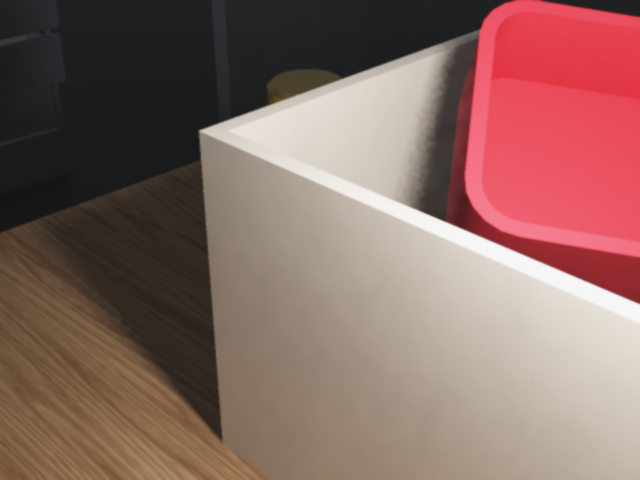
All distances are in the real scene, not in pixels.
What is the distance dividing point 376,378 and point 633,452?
5.65 inches

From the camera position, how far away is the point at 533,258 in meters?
0.479

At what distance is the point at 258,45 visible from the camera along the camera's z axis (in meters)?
2.468

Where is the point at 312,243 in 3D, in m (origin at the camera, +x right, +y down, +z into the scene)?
(-0.004, 0.002, 0.503)

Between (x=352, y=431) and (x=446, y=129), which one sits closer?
(x=352, y=431)

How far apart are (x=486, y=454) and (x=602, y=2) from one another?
14.288 feet

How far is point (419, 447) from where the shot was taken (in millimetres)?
499

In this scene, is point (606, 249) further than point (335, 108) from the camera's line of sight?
No

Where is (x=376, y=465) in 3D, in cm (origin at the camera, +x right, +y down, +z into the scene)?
(3.0, 12.0, 53.1)

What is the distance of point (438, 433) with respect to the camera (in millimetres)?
484

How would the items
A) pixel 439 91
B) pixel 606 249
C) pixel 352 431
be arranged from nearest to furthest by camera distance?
pixel 606 249 → pixel 352 431 → pixel 439 91

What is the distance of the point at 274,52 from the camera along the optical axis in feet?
8.244

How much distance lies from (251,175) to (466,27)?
382.1 cm

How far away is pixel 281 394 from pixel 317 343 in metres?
0.059

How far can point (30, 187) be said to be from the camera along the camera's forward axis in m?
2.900

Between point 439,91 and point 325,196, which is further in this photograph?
point 439,91

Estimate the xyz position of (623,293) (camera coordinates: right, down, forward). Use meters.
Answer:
(0.151, 0.027, 0.495)

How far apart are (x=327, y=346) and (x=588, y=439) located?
0.157m

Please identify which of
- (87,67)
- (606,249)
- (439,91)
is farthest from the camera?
(87,67)

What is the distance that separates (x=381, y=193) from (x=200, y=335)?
7.64 inches

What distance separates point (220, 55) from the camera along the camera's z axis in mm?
2435

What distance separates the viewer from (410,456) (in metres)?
0.507

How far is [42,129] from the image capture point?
2.869 meters
